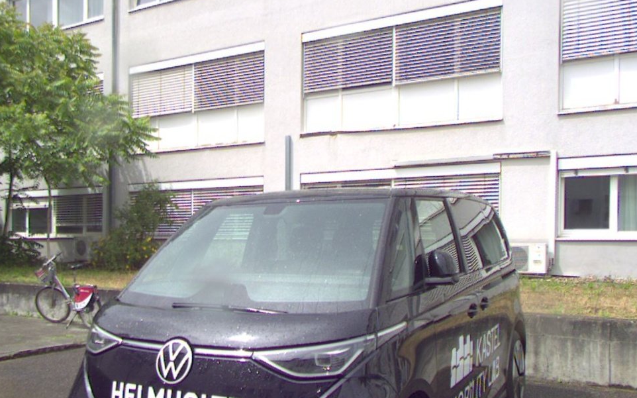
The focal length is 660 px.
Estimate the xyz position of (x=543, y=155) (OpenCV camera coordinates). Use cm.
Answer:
(402, -74, 1291)

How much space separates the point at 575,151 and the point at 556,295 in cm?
404

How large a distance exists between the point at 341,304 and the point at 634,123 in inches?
417

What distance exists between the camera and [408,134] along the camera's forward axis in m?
14.0

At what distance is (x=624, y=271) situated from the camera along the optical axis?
12200 mm

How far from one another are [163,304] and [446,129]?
35.5ft

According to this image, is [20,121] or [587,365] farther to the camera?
[20,121]

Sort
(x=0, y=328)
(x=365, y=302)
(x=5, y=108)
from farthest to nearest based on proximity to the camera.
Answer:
(x=5, y=108) → (x=0, y=328) → (x=365, y=302)

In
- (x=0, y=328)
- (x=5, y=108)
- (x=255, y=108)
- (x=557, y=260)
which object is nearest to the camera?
(x=0, y=328)

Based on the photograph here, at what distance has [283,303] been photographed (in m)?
3.28

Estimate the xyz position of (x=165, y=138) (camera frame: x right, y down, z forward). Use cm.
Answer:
(-404, -155, 1702)

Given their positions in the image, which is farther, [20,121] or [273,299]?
[20,121]

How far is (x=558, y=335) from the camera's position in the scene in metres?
7.45

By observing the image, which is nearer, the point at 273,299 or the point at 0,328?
the point at 273,299

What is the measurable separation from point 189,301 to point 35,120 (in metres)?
10.3

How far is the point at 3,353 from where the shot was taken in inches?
305

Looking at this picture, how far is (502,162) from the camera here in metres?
13.2

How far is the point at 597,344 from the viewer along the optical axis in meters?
7.27

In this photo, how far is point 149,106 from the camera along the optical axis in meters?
17.2

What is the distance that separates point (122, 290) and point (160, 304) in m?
0.66

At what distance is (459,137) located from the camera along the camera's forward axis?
13578 mm

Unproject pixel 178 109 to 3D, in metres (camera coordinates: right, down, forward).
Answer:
(-3.64, -2.22, 16.76)

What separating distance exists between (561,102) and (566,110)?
0.18m
